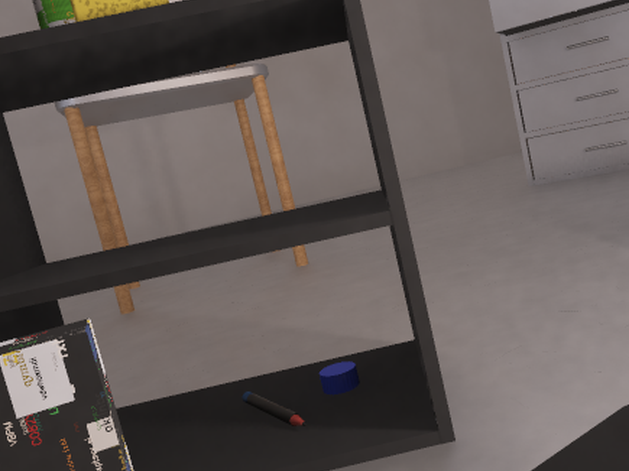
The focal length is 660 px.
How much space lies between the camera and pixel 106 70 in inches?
23.88

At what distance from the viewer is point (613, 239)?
40.23 inches

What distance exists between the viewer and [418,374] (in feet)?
2.037

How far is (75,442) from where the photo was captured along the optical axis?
0.326 m

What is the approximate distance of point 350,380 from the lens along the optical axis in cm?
62.8

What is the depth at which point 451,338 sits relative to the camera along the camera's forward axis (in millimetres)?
735

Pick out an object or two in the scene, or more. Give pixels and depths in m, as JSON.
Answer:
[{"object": "pen", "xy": [274, 409], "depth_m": 0.605}]

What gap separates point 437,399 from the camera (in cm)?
49.0

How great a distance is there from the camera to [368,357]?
712 millimetres
